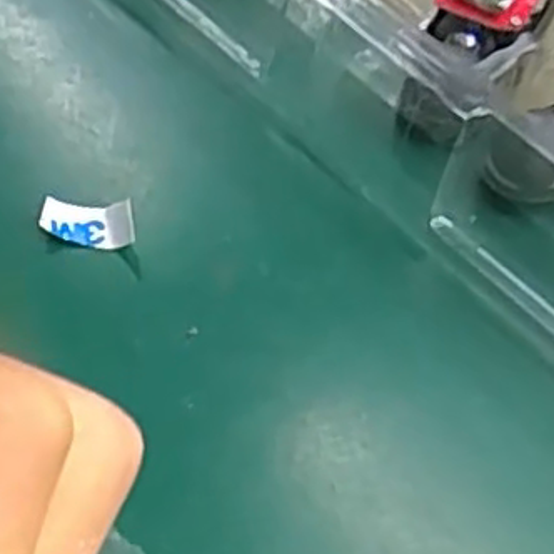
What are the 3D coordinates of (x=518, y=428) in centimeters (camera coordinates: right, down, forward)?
(5.2, 3.3, 23.3)

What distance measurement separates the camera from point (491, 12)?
0.24 m

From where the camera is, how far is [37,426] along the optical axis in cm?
12.5

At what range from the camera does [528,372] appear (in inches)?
9.08

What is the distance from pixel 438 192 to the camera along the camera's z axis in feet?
0.80

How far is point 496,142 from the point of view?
241mm

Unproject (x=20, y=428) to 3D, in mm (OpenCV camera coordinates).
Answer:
(-30, 18, 124)

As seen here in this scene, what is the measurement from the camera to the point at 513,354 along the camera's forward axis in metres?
0.23

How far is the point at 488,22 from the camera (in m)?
0.25

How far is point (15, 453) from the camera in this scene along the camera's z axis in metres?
0.12

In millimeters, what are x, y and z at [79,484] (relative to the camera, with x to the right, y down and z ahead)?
(-27, 28, 142)

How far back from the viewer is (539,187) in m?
0.24
